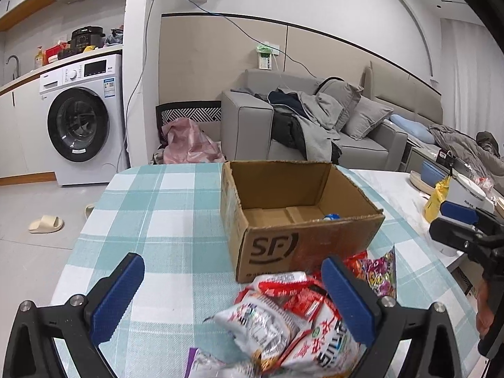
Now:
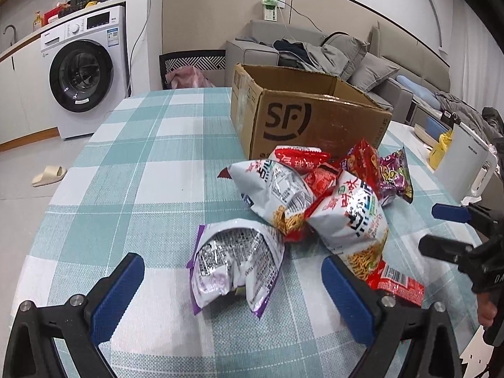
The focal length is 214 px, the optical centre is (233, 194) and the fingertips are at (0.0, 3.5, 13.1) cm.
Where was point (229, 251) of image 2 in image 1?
out of view
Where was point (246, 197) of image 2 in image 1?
[229, 331]
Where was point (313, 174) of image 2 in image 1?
[296, 296]
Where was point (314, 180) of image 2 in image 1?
[297, 302]
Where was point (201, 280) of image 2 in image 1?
out of view
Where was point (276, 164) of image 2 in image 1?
[257, 311]
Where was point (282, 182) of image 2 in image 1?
[260, 331]
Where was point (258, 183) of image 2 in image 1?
[239, 329]
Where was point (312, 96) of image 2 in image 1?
[299, 225]
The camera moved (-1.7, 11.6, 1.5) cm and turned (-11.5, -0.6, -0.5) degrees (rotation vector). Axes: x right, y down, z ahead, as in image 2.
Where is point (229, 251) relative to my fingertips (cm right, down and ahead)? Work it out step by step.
Match in image 1: out of view, so can't triangulate
Depth by eye ≈ 16.5 cm
Right of the camera ≈ -0.3 cm
Down from the camera ≈ 4.6 cm
Offset = (right, down, depth) − fingertips = (-0.3, 4.6, 16.5) − (0.0, 3.5, 13.1) = (-0.3, 1.1, 3.4) cm
Is that point where the fingertips would close? no
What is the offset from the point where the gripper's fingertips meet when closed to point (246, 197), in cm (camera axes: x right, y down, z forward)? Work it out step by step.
Match in image 1: (229, 331)
Lens distortion: too large to triangulate
Depth by eye ≈ 23.3 cm
Right of the camera = (x − centre x) × depth ÷ focal length = (246 − 233) × 23.3 ÷ 214 = 1.4 cm
Down from the camera = (y − centre y) × depth ÷ focal length = (197 − 194) × 23.3 ÷ 214 = 0.3 cm
Offset = (right, down, depth) − fingertips = (1.4, 0.3, 23.3) − (0.0, 3.5, 13.1) = (1.4, -3.2, 10.2) cm
Is that point where the fingertips would close? no
